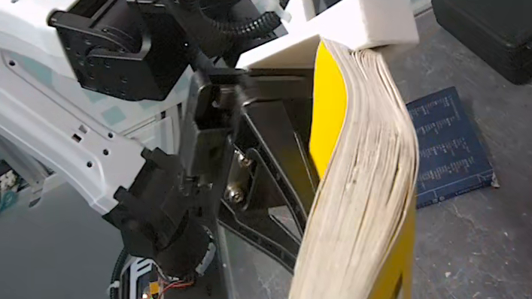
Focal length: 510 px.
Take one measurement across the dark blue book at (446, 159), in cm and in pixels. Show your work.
Physical size ≈ 12.9 cm
Opposite edges: (427, 95), (457, 195)
Size in the image = sqrt((457 - 427)^2 + (195 - 95)^2) = 104 px
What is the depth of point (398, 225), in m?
0.096
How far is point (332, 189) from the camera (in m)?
0.103
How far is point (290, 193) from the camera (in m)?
0.230
